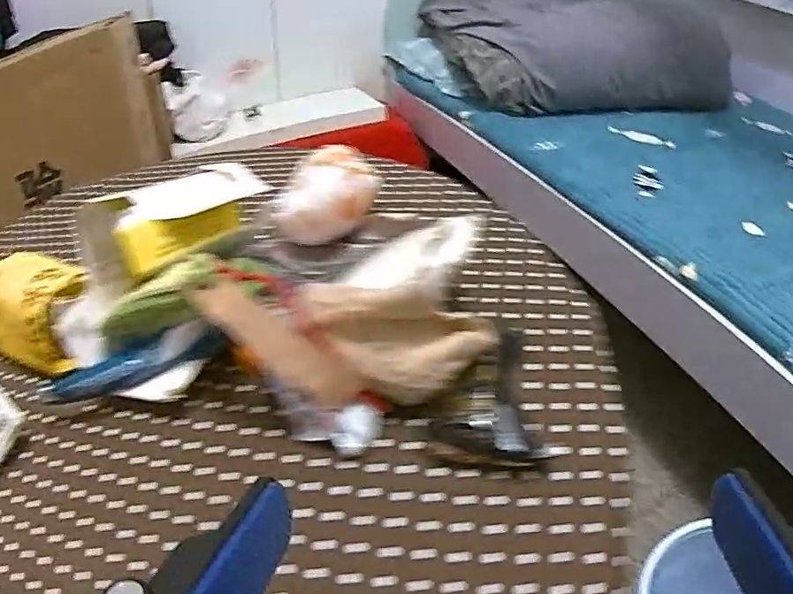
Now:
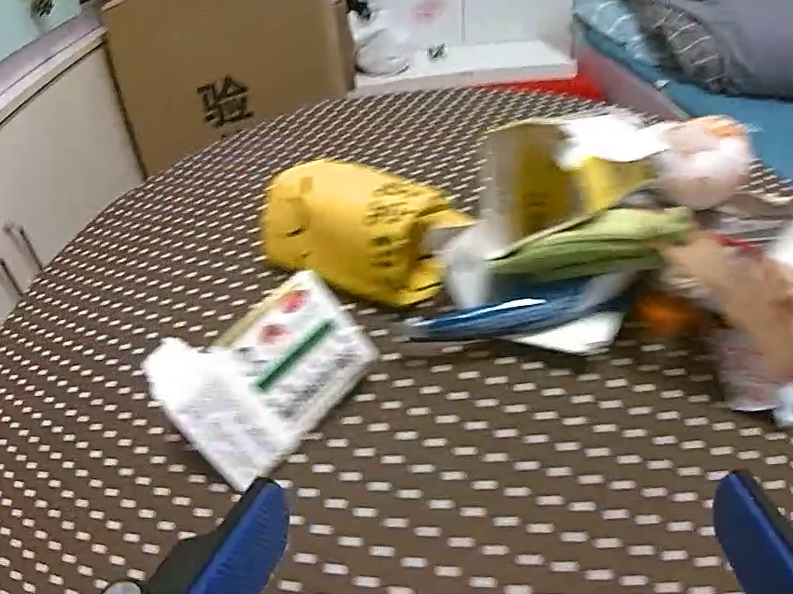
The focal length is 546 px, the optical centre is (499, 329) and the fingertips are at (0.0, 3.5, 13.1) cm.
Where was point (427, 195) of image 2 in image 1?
[68, 276]
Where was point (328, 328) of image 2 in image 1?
out of view
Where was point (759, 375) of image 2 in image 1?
[316, 403]
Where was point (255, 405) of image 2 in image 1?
out of view
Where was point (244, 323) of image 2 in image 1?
out of view
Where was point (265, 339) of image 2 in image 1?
out of view
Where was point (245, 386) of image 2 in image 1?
out of view
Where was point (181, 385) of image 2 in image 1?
out of view
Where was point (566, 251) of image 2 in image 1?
[131, 310]
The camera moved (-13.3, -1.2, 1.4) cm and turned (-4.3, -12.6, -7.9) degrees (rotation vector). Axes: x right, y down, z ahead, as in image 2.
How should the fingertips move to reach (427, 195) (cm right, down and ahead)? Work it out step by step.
Same point in image 1: (68, 276)
Lens distortion: too large to triangulate
Estimated depth ≈ 24.3 cm
Right of the camera ≈ -3.3 cm
Down from the camera ≈ -6.1 cm
From the fingertips = (right, down, depth) − fingertips = (-3.3, -6.1, 24.3) − (0.0, 3.5, 13.1) = (-3.3, -9.6, 11.2) cm
If I closed now, would that point be between the fingertips? no
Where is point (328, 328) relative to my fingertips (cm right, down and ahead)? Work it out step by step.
Same point in image 1: out of view, so can't triangulate
Estimated depth ≈ 20.3 cm
Right of the camera ≈ -6.6 cm
Down from the camera ≈ -0.1 cm
From the fingertips = (right, down, depth) − fingertips = (-6.6, -0.1, 20.3) − (0.0, 3.5, 13.1) = (-6.6, -3.6, 7.2) cm
If I closed now, would that point be between the fingertips? no
